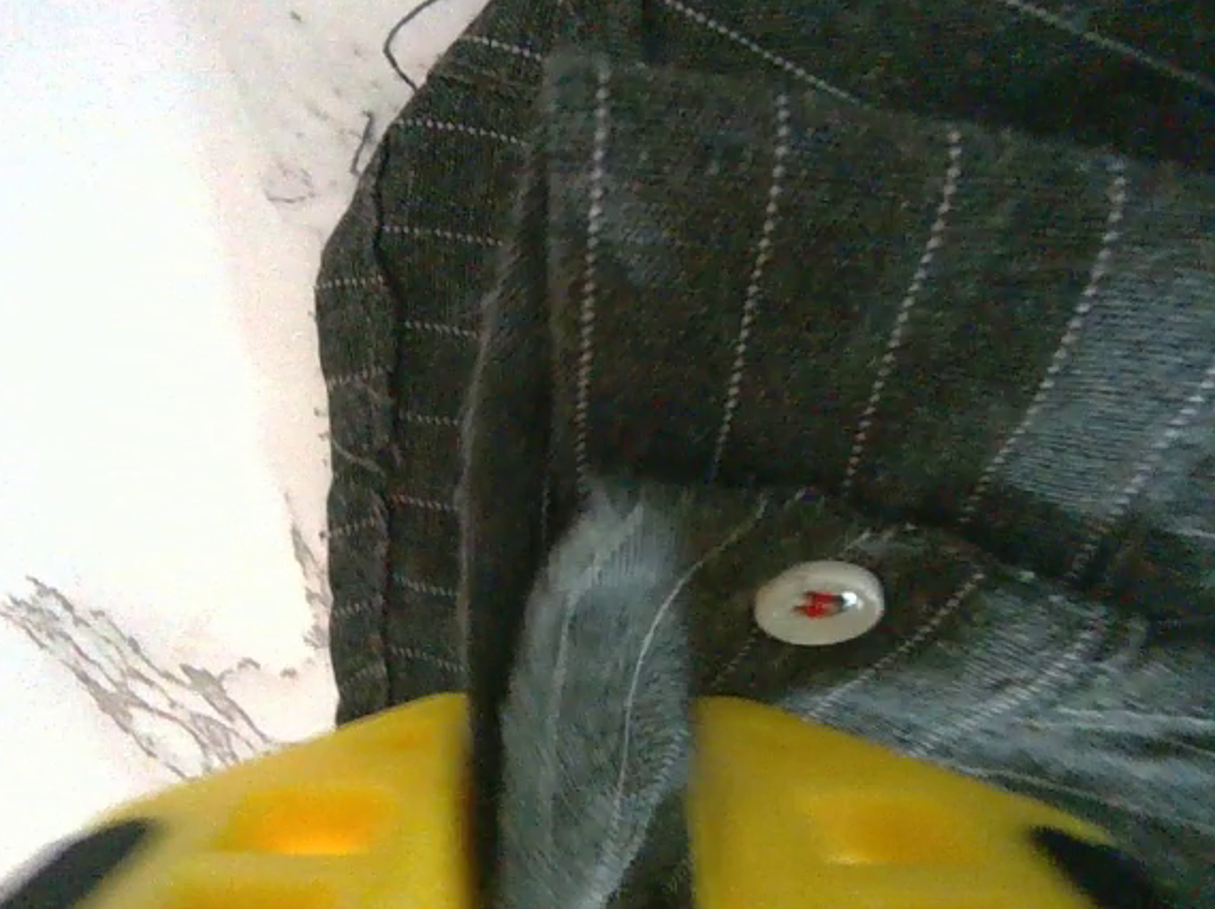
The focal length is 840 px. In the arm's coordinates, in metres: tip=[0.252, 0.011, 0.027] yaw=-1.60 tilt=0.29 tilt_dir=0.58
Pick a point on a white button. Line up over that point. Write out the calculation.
White button: pixel (821, 602)
Going straight down, the gripper lands at: (590, 740)
Error right in the picture ≈ 0.023 m
Error up in the picture ≈ 0.020 m
Picture right, in the arm's axes = (cos(yaw), sin(yaw)) = (cos(-1.60), sin(-1.60)) = (-0.029, -1.000)
Picture up, in the arm's axes = (-sin(yaw), cos(yaw)) = (1.000, -0.029)
Move = error right × picture right + error up × picture up = 0.023 × (-0.029, -1.000) + 0.020 × (1.000, -0.029) = (0.019, -0.024) m
Target = tip + move = (0.252, 0.011) + (0.019, -0.024) = (0.271, -0.013) m
Length of the move = √(0.019² + (-0.024)²) = 0.031 m
Already lined up (within 0.02 m)? 0.031 ≥ 0.02, so no
